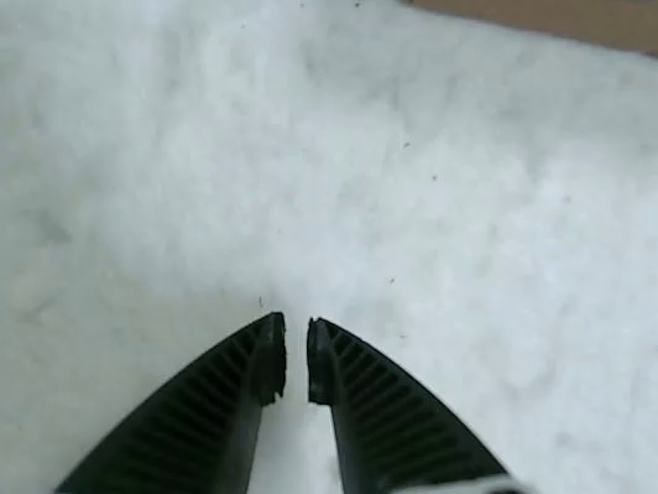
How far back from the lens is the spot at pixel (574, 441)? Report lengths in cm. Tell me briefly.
That's 15.3 cm.
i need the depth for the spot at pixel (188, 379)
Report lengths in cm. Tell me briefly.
Approximately 11.0 cm.
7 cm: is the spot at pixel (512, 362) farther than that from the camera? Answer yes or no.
yes
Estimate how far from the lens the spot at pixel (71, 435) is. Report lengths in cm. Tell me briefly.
14.6 cm, roughly.
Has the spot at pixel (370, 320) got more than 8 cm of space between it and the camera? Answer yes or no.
yes
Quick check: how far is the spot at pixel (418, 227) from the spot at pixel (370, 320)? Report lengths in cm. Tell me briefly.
3.0 cm
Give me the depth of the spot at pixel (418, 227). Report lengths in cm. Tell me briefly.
The depth is 16.1 cm.
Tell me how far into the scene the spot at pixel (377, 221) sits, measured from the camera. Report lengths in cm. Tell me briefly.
About 16.0 cm.
